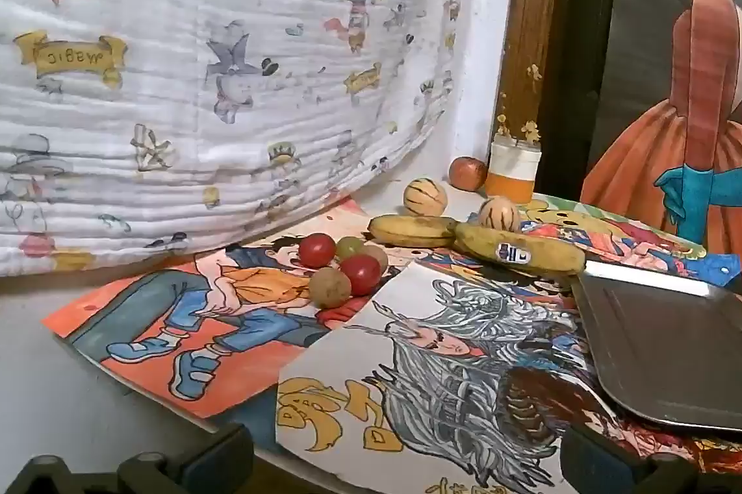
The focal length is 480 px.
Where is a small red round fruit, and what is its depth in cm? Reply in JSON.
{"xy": [360, 267], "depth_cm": 34.3}
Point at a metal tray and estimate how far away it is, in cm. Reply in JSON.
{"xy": [681, 355], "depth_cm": 32.9}
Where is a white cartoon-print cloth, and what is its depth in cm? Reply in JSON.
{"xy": [129, 62], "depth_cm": 21.7}
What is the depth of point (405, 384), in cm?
24.3
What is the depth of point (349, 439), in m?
0.20
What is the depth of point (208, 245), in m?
0.34
